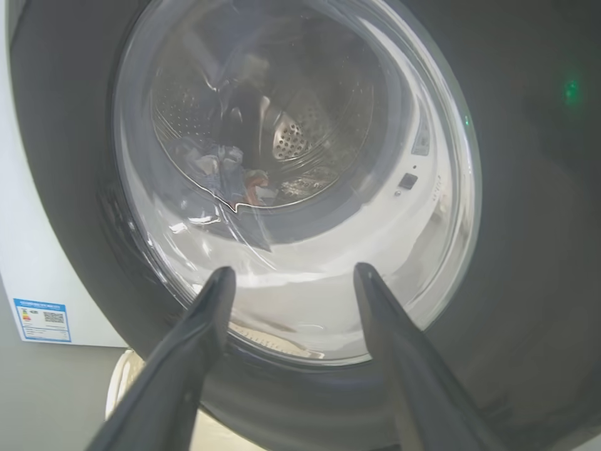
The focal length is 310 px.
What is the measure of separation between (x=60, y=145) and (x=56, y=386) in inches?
16.43

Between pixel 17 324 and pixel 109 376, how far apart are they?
6.27 inches

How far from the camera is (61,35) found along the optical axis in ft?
0.716

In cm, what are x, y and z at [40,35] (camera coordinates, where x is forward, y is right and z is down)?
(21.5, -19.3, -14.1)

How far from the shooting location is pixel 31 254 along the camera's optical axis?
0.371 m

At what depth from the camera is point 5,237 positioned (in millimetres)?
349

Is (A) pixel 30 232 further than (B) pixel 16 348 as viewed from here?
No

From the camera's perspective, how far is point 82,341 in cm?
50.0

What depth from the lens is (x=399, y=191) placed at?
0.427 meters

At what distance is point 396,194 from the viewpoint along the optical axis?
0.429 m

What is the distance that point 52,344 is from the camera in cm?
51.1

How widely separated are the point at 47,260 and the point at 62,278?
36 millimetres

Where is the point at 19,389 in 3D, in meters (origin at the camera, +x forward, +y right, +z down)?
(0.447, -0.423, 0.248)

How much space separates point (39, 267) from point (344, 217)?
1.330 ft

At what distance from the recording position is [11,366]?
46.4 cm

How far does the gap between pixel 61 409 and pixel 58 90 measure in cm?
46.9

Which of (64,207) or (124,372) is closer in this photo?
(64,207)

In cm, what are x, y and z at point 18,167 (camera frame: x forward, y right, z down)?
(30.2, -28.7, -5.9)

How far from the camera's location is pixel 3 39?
9.05 inches

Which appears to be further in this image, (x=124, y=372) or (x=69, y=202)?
(x=124, y=372)

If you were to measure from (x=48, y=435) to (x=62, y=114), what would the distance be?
0.455 metres
